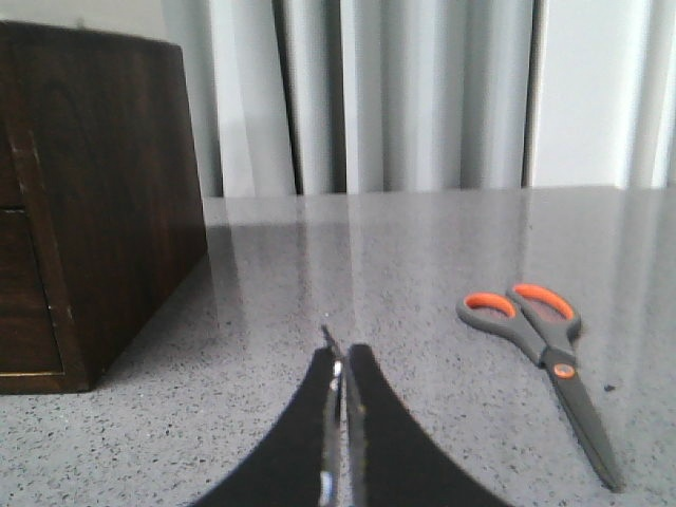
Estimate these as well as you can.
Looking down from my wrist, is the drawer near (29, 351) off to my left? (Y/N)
Y
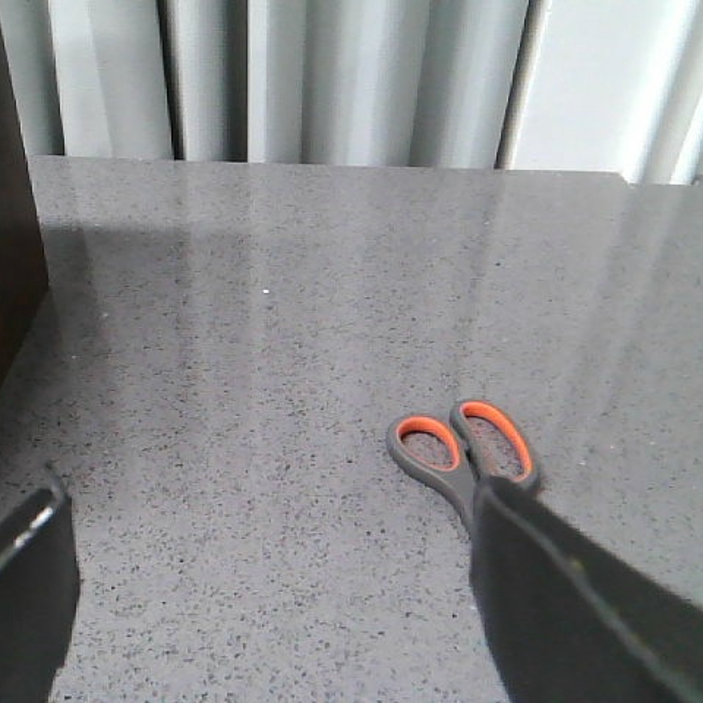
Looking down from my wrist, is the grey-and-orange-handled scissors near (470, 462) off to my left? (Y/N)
N
